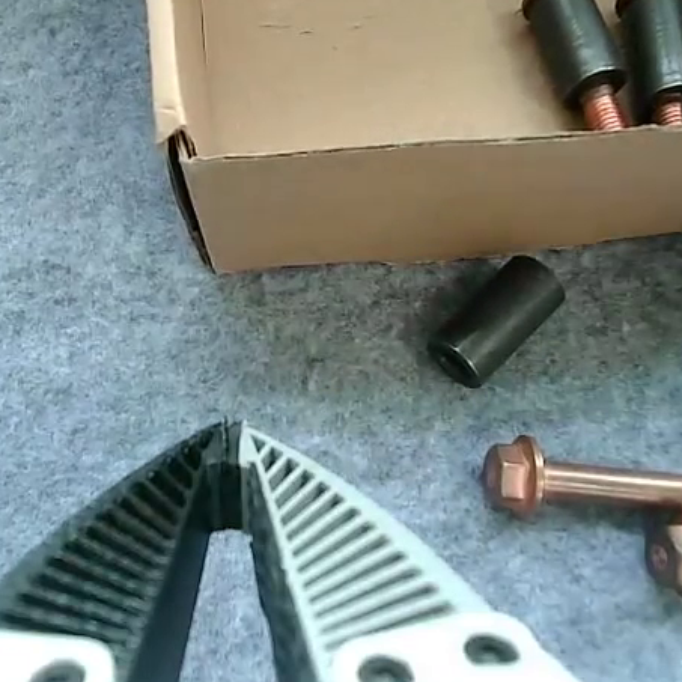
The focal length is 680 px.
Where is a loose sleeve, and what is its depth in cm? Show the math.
Location: (499, 321)
Edges: (444, 372), (549, 268)
Size in pixels = sqrt((549 - 444)^2 + (372 - 268)^2) = 148 px
Real size: about 3.7 cm
Distance from the camera = focal length * real size / size in pixels = 680 * 3.7 / 148 = 17.0 cm
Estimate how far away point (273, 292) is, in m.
0.189
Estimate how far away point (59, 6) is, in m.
0.226
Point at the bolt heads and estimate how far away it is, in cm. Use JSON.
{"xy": [515, 473], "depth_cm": 15.9}
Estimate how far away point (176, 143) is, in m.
0.135
